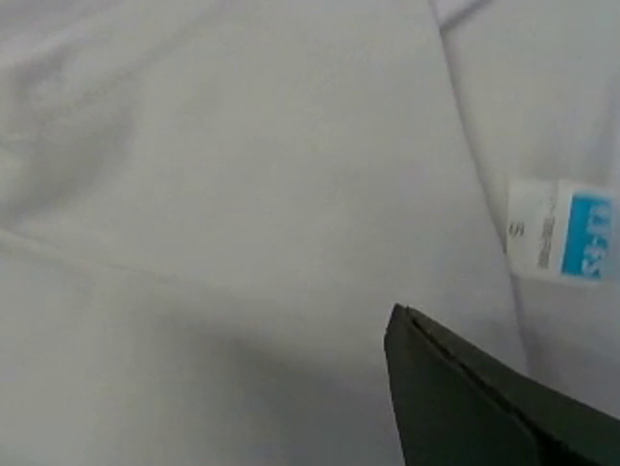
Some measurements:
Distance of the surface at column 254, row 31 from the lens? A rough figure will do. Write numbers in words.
twenty-two centimetres
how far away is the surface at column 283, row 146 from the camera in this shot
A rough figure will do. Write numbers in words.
twenty-two centimetres
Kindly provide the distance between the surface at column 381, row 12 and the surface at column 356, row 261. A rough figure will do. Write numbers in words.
seven centimetres
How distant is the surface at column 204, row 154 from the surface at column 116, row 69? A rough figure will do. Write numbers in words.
four centimetres
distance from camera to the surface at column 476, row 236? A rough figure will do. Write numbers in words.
twenty-one centimetres
